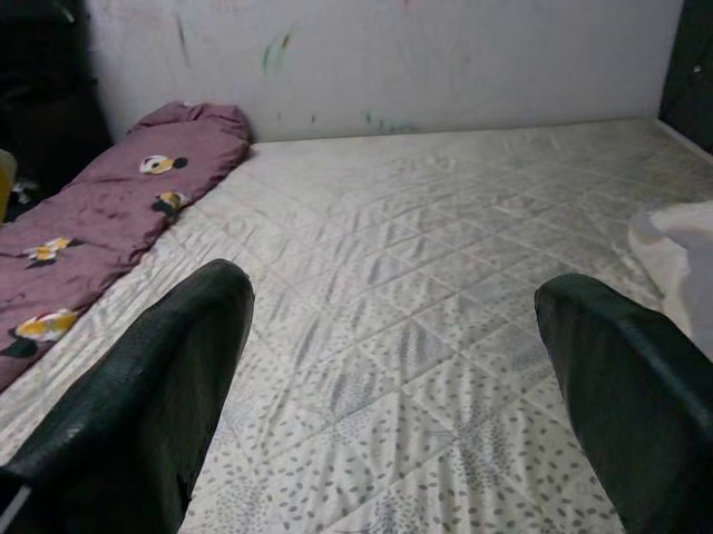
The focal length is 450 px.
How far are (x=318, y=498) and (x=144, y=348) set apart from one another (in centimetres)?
44.5

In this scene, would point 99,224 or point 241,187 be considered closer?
point 99,224

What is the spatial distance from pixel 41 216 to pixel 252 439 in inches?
39.72

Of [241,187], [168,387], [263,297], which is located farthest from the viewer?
[241,187]

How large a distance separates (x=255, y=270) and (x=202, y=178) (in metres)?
0.531

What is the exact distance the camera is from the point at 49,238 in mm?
1055

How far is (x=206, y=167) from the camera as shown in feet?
4.260

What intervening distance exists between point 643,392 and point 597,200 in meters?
0.978

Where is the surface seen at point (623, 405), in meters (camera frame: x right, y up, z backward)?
(0.043, -0.023, -0.073)

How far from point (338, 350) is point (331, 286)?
162 millimetres

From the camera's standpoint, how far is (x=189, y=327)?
73 mm

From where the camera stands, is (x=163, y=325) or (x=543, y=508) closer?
(x=163, y=325)

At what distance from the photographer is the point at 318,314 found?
2.311ft

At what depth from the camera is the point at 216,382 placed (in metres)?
0.084

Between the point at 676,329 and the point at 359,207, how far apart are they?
3.157 ft

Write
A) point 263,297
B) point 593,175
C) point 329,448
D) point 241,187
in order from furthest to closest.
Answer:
point 241,187 > point 593,175 > point 263,297 > point 329,448

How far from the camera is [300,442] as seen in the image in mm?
510

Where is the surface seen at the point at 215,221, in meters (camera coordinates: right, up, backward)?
(-0.329, 0.097, -1.047)

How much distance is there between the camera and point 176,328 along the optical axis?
0.071m

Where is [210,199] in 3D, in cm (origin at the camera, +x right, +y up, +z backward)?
(-38.4, 16.7, -117.4)

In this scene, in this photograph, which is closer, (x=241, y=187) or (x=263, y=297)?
(x=263, y=297)

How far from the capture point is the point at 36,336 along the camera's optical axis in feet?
2.381

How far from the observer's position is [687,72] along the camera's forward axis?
1.124m
